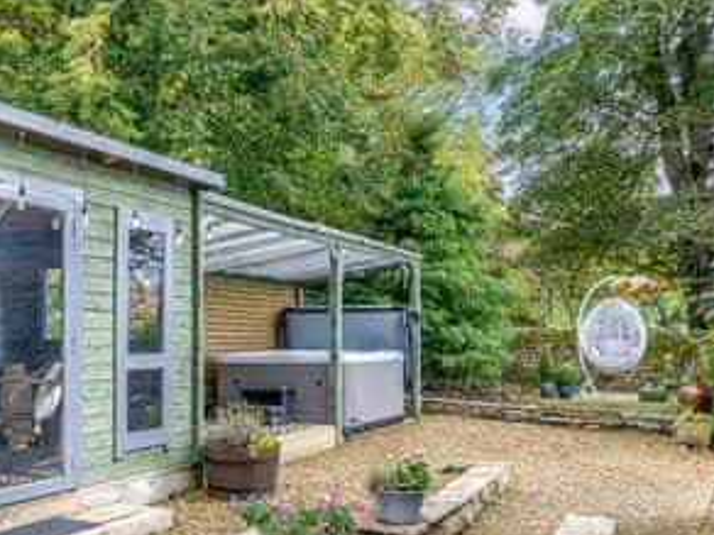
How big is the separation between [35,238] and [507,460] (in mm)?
5990

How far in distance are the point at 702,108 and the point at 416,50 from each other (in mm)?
4368

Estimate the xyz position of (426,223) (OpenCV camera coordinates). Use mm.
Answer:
(1163, -720, 14007)

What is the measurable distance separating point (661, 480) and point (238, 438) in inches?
173

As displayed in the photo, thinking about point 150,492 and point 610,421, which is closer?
point 150,492

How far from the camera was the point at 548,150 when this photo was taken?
1390 cm

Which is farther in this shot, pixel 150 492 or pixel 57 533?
pixel 150 492

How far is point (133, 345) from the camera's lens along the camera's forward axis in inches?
225

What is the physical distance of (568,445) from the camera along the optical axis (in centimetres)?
1005

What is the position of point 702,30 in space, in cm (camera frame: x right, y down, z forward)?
(497, -339, 1240)

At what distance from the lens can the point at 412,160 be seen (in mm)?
14297

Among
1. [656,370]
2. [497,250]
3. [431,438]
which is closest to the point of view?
[431,438]

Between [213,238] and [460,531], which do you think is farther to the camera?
[213,238]

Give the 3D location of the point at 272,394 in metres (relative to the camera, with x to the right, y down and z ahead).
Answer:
(-1.10, 1.64, 9.64)

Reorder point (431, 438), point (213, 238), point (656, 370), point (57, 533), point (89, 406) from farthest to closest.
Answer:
point (656, 370), point (431, 438), point (213, 238), point (89, 406), point (57, 533)

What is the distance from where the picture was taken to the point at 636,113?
13.4 meters

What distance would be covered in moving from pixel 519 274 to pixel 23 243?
12617mm

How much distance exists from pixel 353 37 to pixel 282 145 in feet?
6.32

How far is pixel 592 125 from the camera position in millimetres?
13552

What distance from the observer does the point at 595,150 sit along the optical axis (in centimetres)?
1353

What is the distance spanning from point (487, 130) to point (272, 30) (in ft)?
29.1

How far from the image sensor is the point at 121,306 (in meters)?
5.58

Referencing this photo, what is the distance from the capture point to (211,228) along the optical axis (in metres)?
7.99
